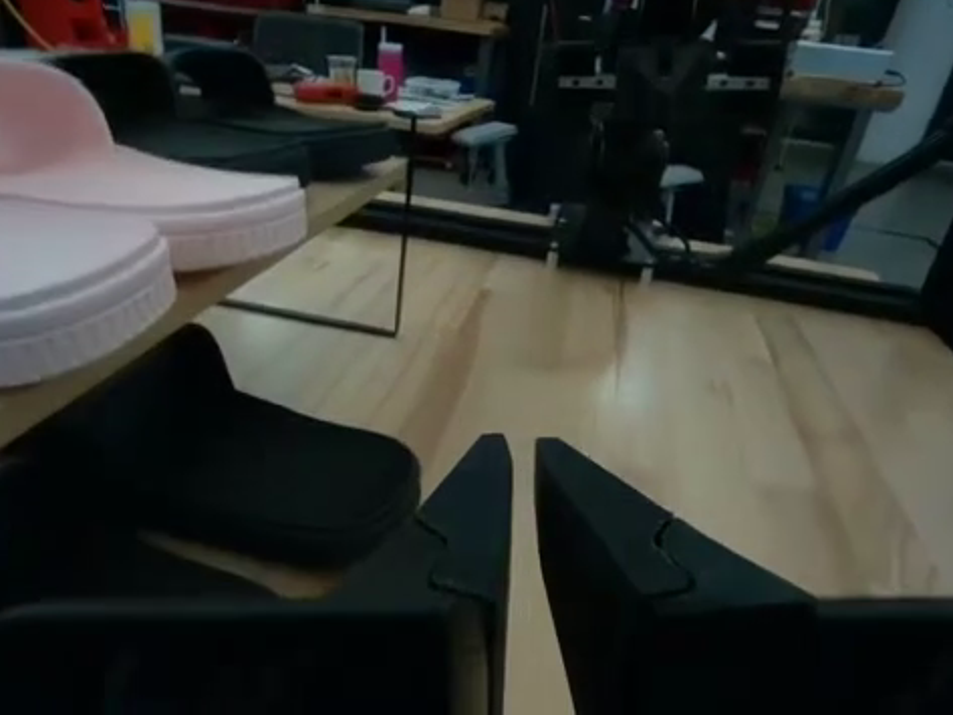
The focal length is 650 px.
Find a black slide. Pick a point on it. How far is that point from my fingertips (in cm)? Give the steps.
Where the fingertips would meet: pixel (524, 472), depth: about 11.0 cm
Black slide: pixel (345, 144), depth: about 40.5 cm
Forward = object depth - fingertip depth = 40.5 - 11.0 = 29.5 cm
Right of the fingertips: about -8.4 cm
Down from the fingertips: about -15.2 cm
Straight-line distance = sqrt(forward^2 + right^2 + down^2) = sqrt(29.5^2 + (-8.4)^2 + (-15.2)^2) = 34.2 cm
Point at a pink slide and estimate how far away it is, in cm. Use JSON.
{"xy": [228, 218], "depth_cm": 24.0}
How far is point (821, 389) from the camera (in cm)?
55.1
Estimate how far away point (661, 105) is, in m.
0.525
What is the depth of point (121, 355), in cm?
21.0
